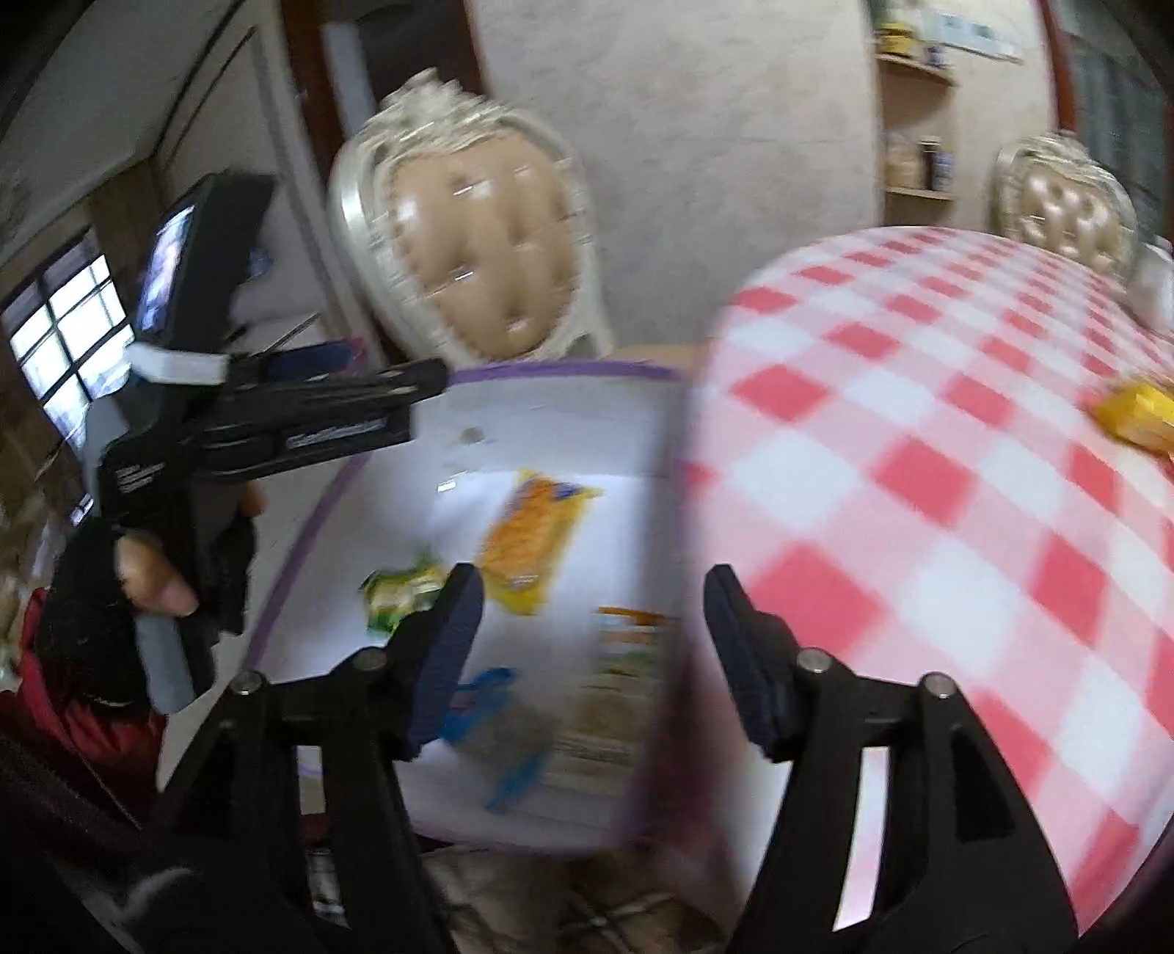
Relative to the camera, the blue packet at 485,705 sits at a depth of 25.3 centimetres.
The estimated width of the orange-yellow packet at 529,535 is 5.8 centimetres.
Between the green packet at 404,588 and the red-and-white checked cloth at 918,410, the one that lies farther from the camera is the green packet.
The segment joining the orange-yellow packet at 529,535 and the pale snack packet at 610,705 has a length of 14.2 centimetres.
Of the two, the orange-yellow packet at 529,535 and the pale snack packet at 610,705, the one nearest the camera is the pale snack packet.
